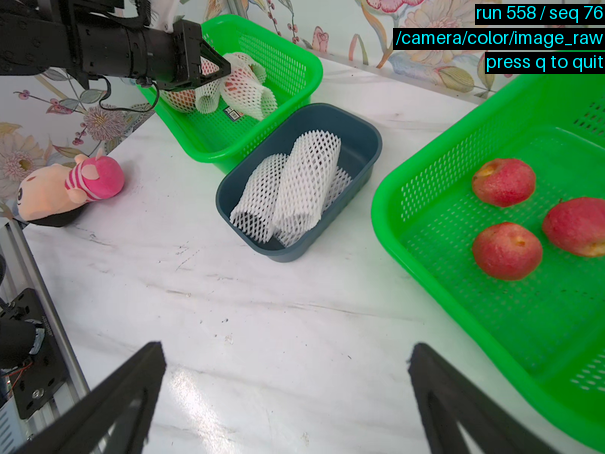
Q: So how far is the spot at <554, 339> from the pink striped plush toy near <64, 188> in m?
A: That's roughly 0.744 m.
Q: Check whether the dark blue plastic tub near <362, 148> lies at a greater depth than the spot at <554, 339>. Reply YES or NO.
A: YES
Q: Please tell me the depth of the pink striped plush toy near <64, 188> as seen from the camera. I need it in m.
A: About 0.440 m from the camera.
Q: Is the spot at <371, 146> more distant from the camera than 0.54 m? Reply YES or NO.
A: NO
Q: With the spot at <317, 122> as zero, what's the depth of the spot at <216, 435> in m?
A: My estimate is -0.137 m.
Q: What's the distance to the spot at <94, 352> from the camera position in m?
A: About 0.369 m from the camera.
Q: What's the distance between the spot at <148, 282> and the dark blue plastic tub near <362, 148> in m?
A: Close to 0.407 m.
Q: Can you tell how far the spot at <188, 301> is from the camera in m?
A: I'd estimate 0.380 m.
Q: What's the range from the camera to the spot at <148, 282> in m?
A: Maybe 0.405 m.
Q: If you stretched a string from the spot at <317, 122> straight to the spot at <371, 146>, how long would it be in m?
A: That's roughly 0.105 m.
